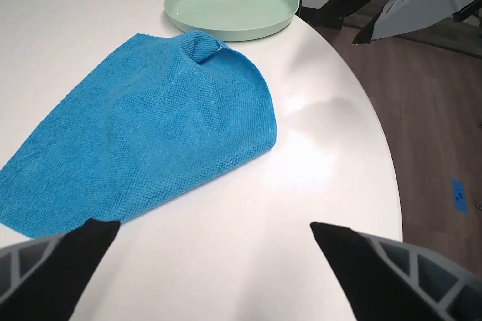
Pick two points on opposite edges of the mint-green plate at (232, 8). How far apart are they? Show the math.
Physical size ≈ 18.3 cm
Opposite edges: (164, 7), (296, 9)
Size in pixels = √((296 − 164)² + (9 − 7)²) = 132 px
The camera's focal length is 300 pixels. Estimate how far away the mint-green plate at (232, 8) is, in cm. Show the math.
Distance from the camera = focal length × physical size / size in pixels = 300 × 18.3 / 132 = 41.6 cm
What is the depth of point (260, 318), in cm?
16.9
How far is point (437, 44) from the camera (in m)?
1.806
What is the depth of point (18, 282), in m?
0.065
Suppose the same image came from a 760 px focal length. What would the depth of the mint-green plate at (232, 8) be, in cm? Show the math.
Distance from the camera = focal length × physical size / size in pixels = 760 × 18.3 / 132 = 105.4 cm
